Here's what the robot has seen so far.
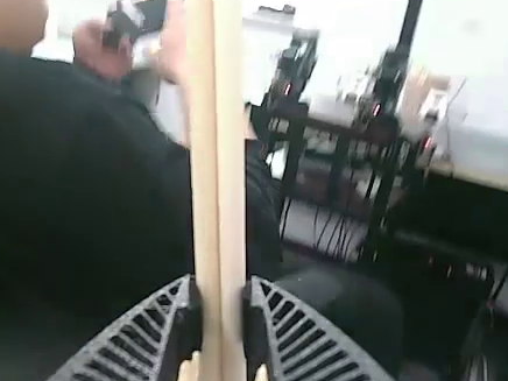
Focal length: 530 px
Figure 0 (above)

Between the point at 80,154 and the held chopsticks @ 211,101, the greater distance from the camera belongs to the point at 80,154.
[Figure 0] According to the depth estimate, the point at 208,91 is 117 mm from the camera.
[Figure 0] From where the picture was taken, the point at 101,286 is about 417 mm away.
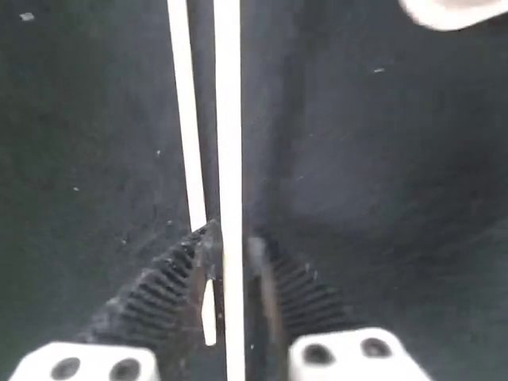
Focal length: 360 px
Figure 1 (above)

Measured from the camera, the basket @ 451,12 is 123 mm away.
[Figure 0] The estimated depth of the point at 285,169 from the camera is 1316 mm.
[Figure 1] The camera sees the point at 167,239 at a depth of 142 mm.
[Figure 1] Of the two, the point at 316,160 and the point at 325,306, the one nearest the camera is the point at 325,306.
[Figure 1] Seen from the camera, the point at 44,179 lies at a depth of 136 mm.
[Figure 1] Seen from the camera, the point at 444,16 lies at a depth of 125 mm.
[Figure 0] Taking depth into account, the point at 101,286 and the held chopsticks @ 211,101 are 333 mm apart.
